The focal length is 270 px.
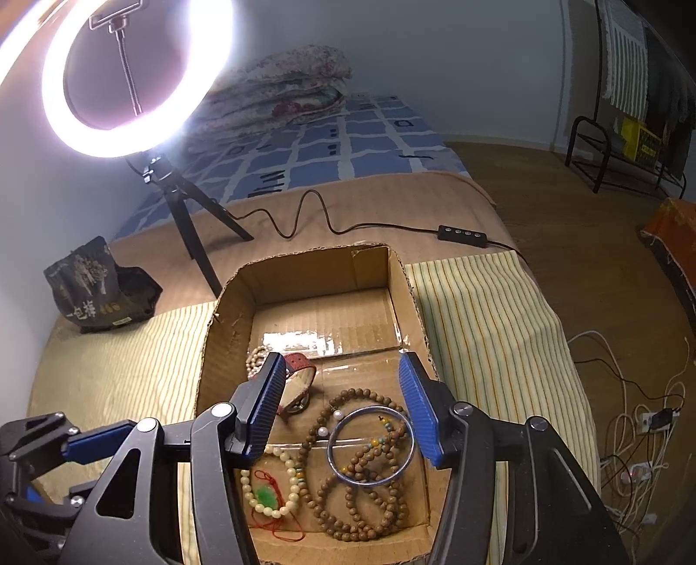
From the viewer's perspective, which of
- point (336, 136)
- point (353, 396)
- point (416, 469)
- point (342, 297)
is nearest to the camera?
point (416, 469)

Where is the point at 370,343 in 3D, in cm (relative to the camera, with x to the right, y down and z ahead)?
(2.6, 5.0, 24.6)

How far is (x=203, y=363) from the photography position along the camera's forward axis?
0.634ft

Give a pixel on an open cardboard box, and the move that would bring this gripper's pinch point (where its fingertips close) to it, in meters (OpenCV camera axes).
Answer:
(226, 330), offset (-0.111, 0.003, 0.108)

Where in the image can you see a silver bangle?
(370, 446)

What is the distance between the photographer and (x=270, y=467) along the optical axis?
7.15 inches

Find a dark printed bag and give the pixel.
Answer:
(96, 287)

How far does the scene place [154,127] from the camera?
0.20 metres

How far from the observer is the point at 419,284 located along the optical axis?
28.4cm

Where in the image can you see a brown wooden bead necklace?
(370, 504)

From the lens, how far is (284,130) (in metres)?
0.84

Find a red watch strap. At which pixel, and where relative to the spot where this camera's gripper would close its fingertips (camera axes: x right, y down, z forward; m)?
[300, 383], offset (-0.038, 0.046, 0.095)

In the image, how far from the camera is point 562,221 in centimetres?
78.4

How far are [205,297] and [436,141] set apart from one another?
2.147ft

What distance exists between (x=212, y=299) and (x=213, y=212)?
12.3 cm

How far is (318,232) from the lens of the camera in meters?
0.38

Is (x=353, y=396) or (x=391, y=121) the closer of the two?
(x=353, y=396)

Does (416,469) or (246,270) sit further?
(246,270)

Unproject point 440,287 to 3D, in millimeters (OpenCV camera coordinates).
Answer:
(105, -1, 276)

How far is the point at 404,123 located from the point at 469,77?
32.92 inches

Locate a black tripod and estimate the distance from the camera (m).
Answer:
[192,226], 0.295 m

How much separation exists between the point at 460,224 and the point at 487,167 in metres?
1.05

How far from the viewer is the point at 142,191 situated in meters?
0.72
